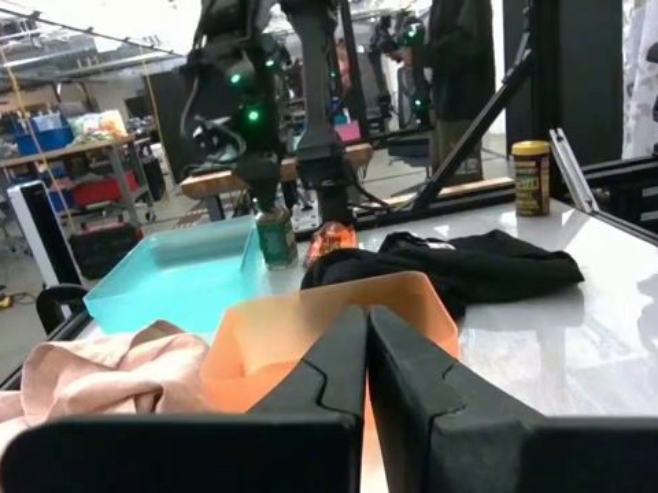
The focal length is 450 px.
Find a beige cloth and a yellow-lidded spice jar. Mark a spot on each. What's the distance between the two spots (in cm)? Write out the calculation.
Beige cloth: at (122, 374), depth ~ 36.5 cm
Yellow-lidded spice jar: at (531, 152), depth ~ 64.5 cm
Offset in the image plane ~ 52.7 cm
Depth offset = 64.5 - 36.5 = 28.0 cm
Distance = sqrt(offset in the image plane**2 + depth offset**2) = sqrt(52.7**2 + 28.0**2) = 59.7 cm
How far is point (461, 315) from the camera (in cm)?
45.9
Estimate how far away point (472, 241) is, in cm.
58.4
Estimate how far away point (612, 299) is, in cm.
43.3
